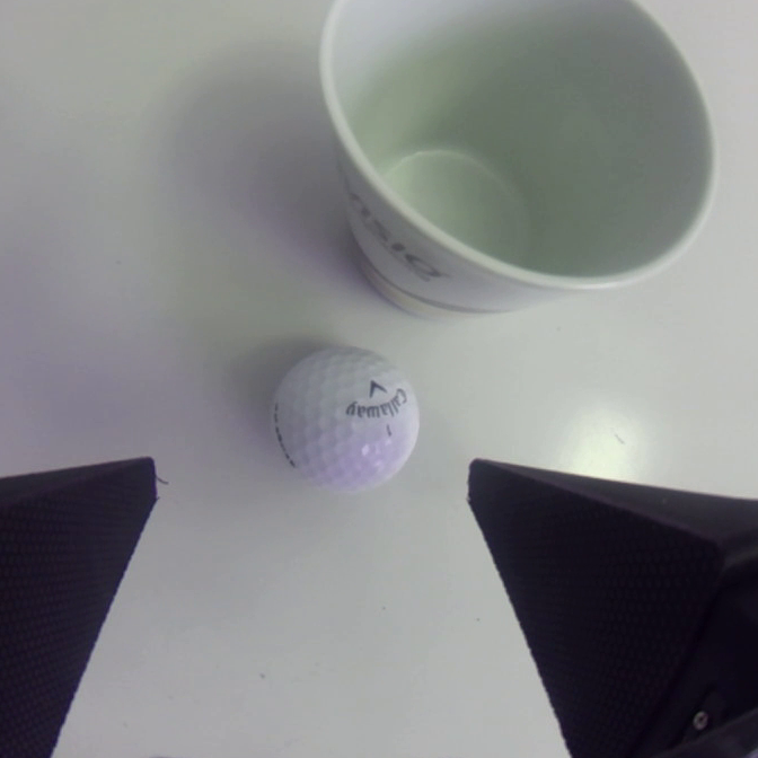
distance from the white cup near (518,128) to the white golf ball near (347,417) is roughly 102mm
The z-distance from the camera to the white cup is 142mm.
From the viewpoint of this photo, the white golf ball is 131mm away.
